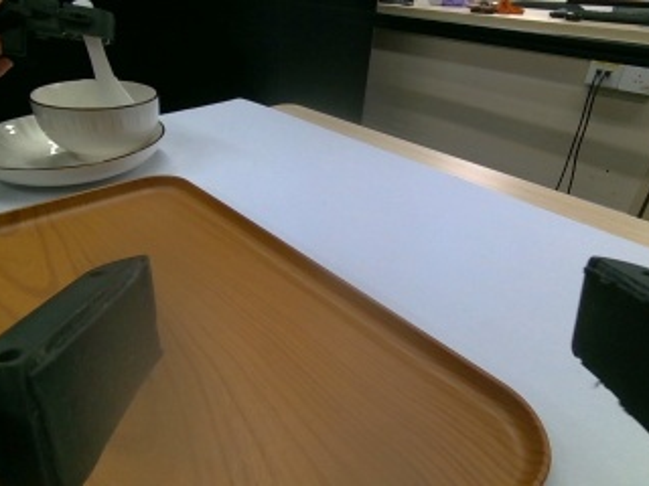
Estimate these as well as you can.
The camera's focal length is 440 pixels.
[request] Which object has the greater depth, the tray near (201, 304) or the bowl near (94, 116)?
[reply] the bowl
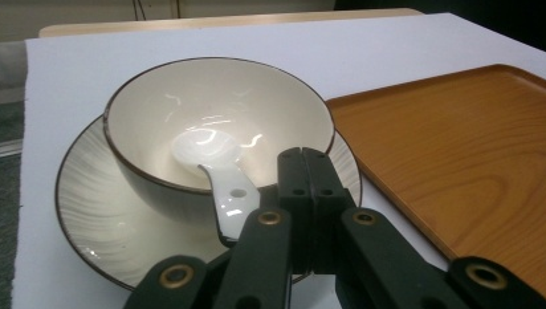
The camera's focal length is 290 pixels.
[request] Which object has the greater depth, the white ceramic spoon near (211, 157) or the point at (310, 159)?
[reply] the white ceramic spoon near (211, 157)
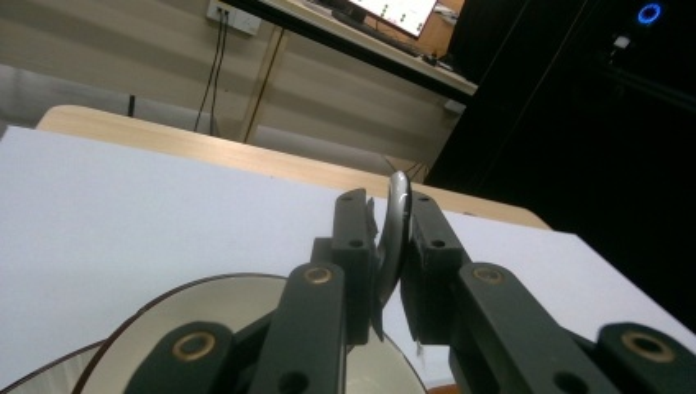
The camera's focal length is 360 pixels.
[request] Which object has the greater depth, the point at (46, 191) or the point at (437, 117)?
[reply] the point at (437, 117)
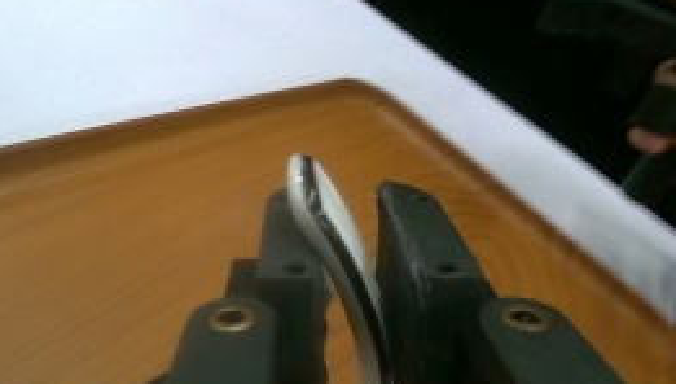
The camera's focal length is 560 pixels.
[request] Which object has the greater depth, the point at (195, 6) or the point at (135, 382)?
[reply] the point at (195, 6)
